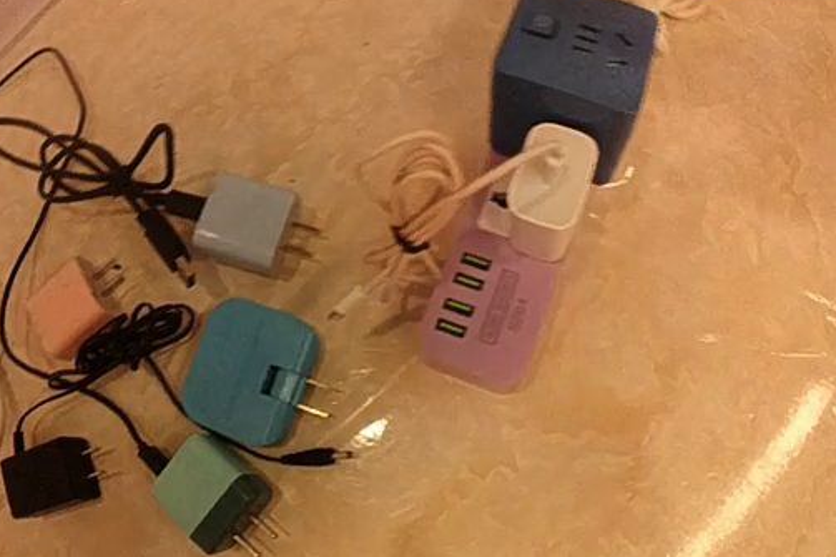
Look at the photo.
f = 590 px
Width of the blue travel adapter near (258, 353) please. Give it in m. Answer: 0.058 meters
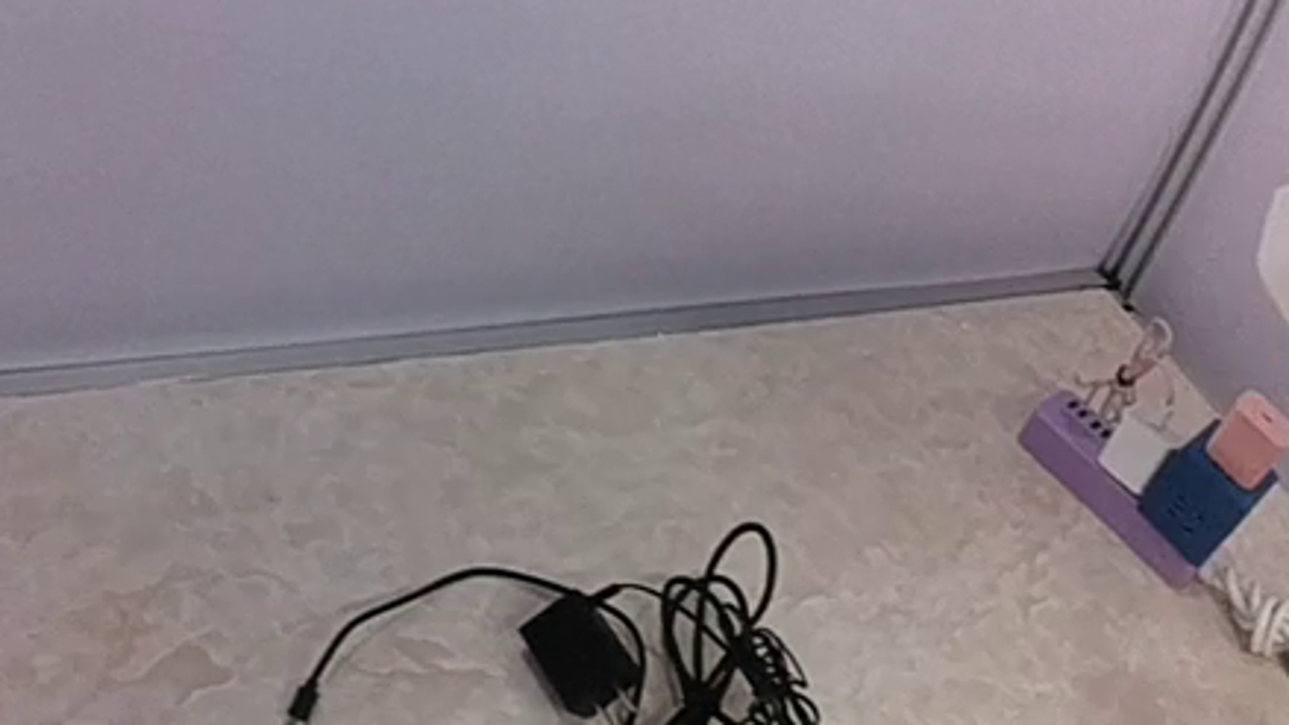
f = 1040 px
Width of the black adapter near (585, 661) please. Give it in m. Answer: 0.039 meters
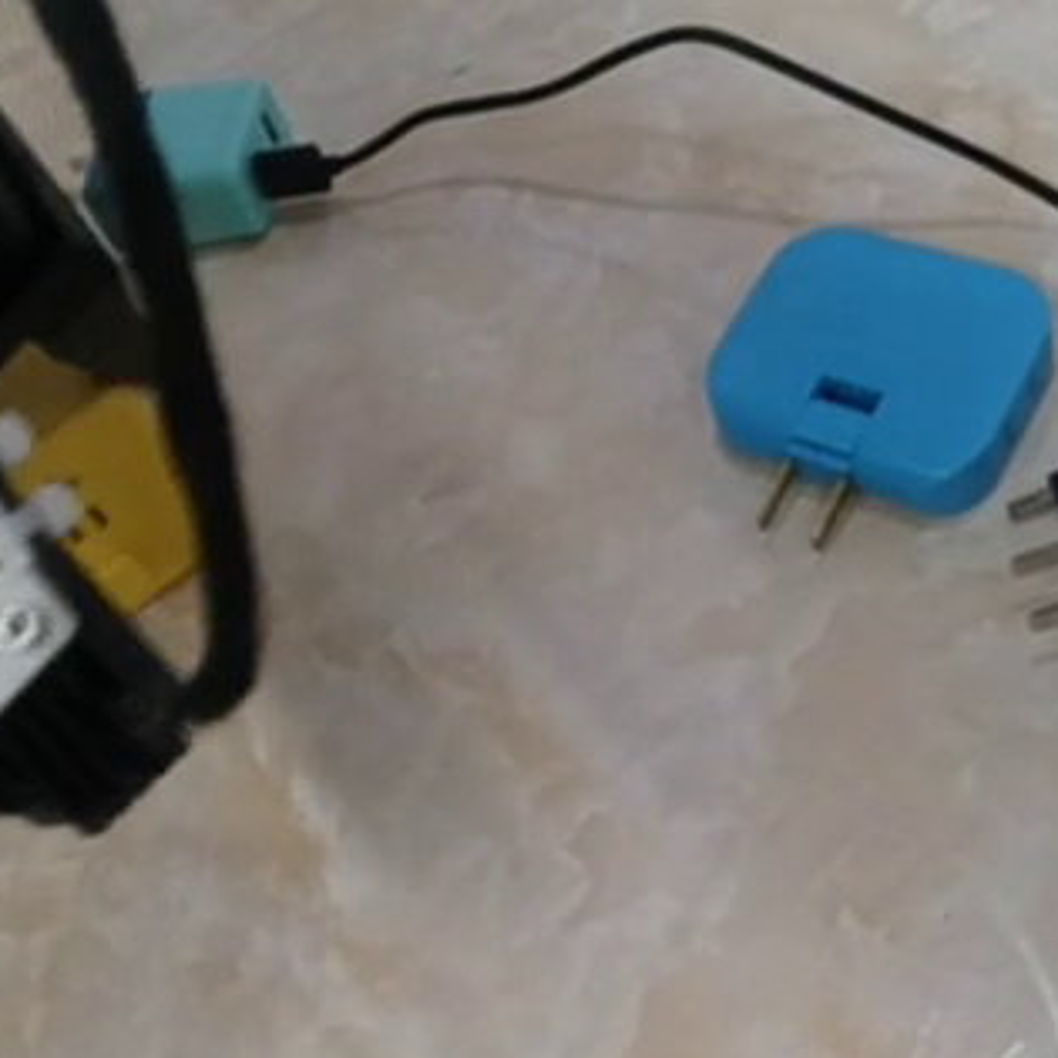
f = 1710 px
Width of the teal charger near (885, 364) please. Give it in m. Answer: 0.066 meters
